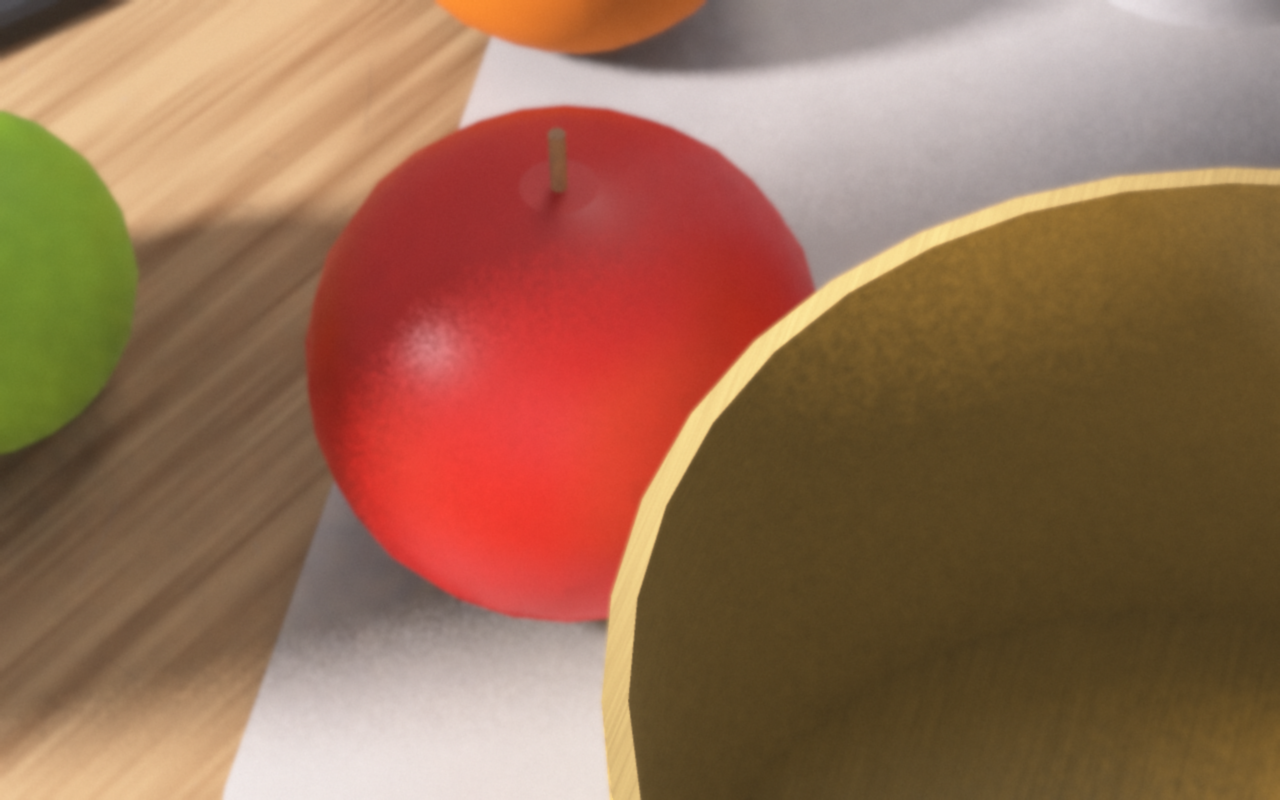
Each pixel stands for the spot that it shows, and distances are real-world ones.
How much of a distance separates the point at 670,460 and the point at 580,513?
0.189ft

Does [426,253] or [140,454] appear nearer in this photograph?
[426,253]

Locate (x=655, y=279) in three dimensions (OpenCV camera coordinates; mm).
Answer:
(2, -17, 347)

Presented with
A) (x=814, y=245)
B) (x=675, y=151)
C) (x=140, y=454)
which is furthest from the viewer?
(x=814, y=245)

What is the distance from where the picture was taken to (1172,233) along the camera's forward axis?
13.01 inches

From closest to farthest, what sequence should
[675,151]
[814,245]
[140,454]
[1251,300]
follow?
[1251,300] → [675,151] → [140,454] → [814,245]

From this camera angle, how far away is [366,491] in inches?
14.24

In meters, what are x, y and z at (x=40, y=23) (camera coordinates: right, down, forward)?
(-0.122, -0.077, 0.495)

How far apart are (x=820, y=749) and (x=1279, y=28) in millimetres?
205

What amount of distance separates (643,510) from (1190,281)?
9.6cm

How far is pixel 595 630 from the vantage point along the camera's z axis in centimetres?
39.4

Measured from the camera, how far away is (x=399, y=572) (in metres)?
0.402

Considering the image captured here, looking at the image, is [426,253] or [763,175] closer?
[426,253]

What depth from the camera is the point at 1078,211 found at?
0.324 metres

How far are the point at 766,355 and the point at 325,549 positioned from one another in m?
0.126

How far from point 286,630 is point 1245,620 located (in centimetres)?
15.5

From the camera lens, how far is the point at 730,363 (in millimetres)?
350

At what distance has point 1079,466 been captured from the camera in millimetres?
363

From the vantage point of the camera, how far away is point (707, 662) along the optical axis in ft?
1.075

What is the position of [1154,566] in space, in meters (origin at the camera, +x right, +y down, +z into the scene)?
(0.081, 0.026, 0.383)

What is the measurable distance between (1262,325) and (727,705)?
0.305 feet

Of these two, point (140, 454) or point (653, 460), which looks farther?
point (140, 454)

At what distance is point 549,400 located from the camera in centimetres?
34.2
